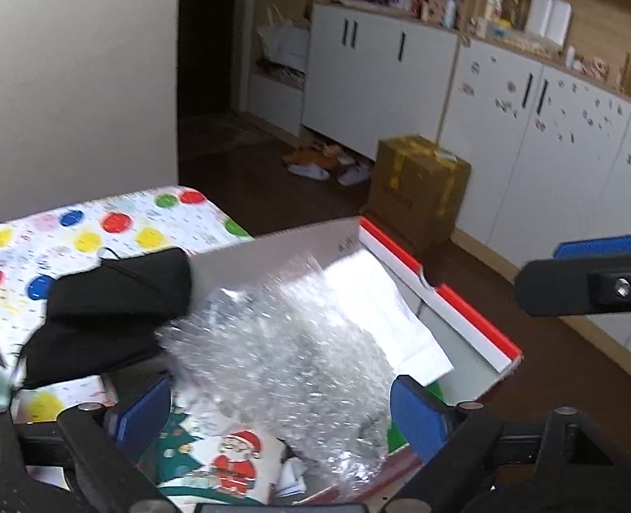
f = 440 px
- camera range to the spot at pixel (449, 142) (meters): 1.86
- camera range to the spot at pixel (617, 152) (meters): 1.28
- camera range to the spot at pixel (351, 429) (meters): 0.20
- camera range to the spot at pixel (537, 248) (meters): 1.68
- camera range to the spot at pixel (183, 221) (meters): 0.56
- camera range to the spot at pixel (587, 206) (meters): 1.44
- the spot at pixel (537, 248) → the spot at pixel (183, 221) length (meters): 1.57
